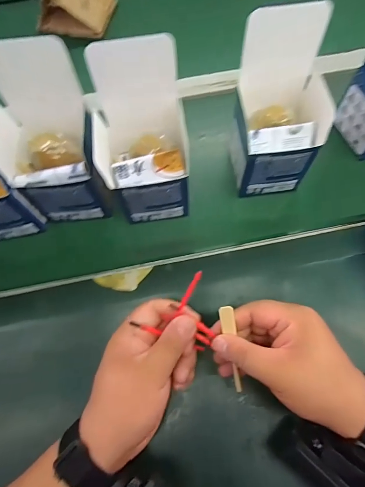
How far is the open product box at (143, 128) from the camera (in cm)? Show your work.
Opposite edges: (125, 37), (148, 222)
Real size: about 20.1 cm
Size in the image = sqrt((148 - 125)^2 + (222 - 37)^2) = 186 px
Focal length: about 310 px
Depth = focal length * real size / size in the image = 310 * 20.1 / 186 = 33.5 cm
